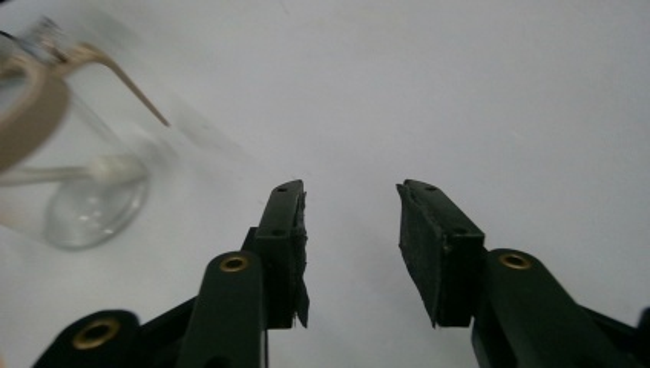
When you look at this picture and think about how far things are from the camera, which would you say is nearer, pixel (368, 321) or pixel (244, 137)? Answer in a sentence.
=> It's pixel (368, 321).
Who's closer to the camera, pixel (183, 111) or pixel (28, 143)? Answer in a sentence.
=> The closer one is pixel (28, 143).
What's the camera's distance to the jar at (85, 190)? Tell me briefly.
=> Somewhere near 10 inches.
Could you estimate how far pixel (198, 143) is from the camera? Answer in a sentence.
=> I'd estimate 10 inches.
